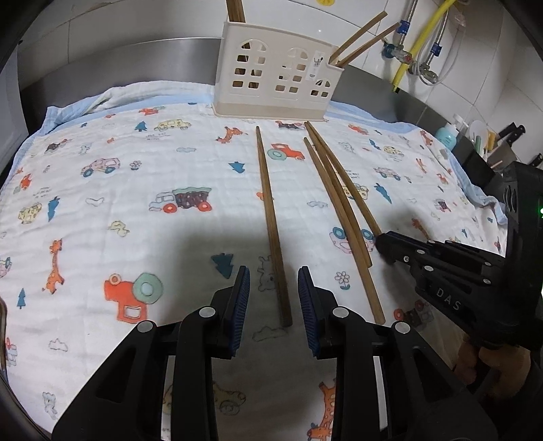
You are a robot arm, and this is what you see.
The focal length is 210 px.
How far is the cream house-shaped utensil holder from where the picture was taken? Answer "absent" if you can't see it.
about 233 mm
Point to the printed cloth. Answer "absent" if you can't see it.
(135, 210)
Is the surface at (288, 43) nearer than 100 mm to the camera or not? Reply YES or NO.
NO
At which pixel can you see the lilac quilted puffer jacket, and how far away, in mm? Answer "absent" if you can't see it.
absent
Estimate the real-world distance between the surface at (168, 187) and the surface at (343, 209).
about 165 mm
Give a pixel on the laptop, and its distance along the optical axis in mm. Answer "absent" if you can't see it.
absent
